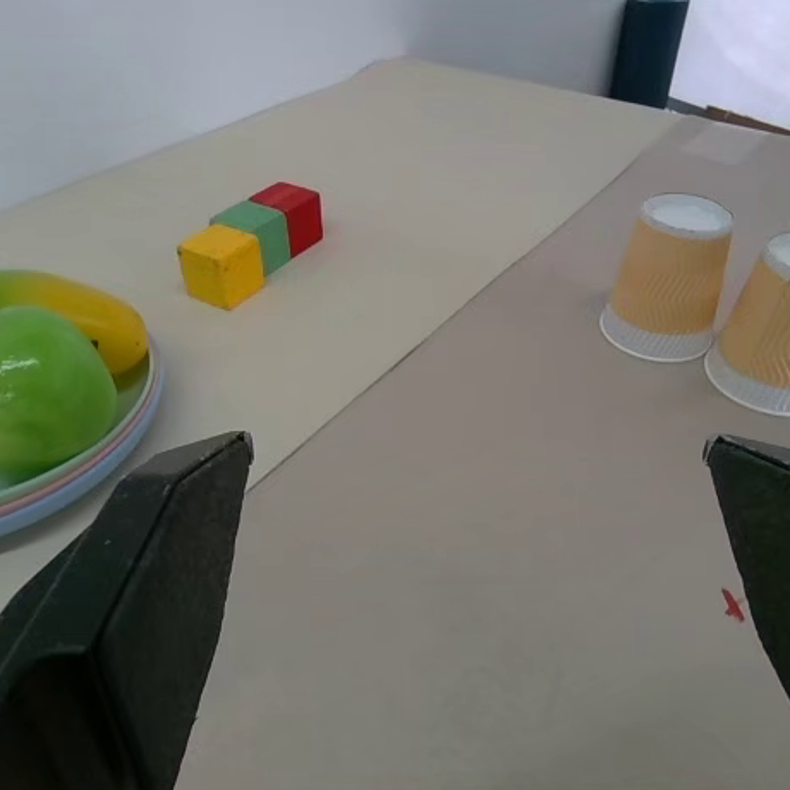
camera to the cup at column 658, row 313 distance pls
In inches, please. I'd estimate 16.2 inches.
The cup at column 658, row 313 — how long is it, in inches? Roughly 4.0 inches.
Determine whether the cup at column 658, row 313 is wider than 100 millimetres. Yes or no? No
